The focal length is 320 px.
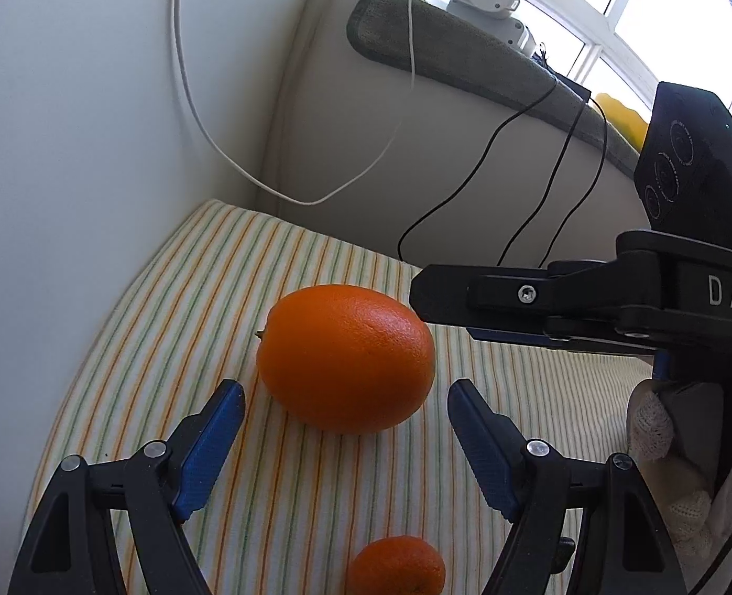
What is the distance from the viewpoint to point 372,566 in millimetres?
89

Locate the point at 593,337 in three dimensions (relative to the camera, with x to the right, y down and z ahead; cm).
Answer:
(5.8, 1.0, 6.6)

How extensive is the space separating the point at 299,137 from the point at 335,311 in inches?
11.59

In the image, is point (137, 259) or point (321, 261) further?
point (321, 261)

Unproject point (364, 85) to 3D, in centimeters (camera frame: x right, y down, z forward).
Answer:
(0.1, -21.6, 27.8)

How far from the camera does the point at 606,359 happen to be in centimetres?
28.1

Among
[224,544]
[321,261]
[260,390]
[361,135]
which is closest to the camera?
[224,544]

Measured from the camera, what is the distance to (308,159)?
34.3 cm

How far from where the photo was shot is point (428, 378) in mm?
117

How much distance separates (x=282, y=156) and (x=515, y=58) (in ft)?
0.95

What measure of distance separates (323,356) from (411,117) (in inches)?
11.31

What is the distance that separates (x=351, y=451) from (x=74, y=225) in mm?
159

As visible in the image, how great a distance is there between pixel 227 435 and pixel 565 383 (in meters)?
0.26

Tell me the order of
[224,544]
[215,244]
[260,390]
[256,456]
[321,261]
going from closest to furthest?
[224,544]
[256,456]
[260,390]
[215,244]
[321,261]

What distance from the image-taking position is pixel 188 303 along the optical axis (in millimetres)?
155

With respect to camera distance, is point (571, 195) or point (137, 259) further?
point (571, 195)

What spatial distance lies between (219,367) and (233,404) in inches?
2.25

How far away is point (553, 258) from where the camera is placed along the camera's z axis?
0.41 meters

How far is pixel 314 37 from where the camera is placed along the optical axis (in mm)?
247

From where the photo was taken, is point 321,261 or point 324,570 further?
point 321,261

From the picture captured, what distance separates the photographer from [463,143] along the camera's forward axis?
305 millimetres

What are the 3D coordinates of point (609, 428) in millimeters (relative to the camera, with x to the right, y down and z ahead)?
(229, 120, 217)

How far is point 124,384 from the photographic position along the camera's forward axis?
115 millimetres
